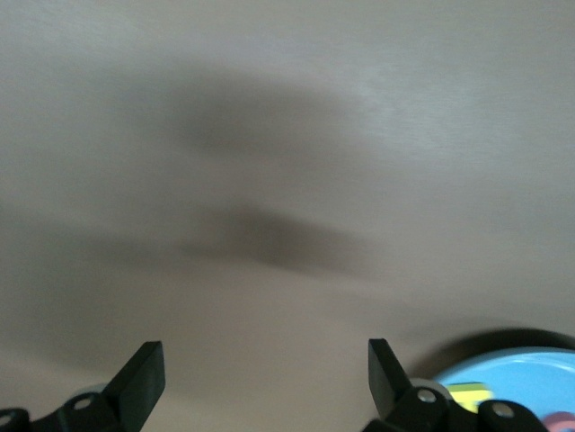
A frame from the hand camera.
proximity winner the blue plate at <521, 374> vs pixel <129, 379>: pixel <129, 379>
the yellow letter at <467, 394> z-depth: 10 in
pixel <79, 353> distance from lens: 11 in
pixel <39, 344> → the blue plate at <521, 374> length: 15 in
pixel <286, 355>/pixel <429, 396> farther from lens: pixel <286, 355>
distance camera to pixel <69, 84>: 9 in
depth reading for pixel <70, 301>: 11 in
depth reading for pixel <39, 344>: 11 in
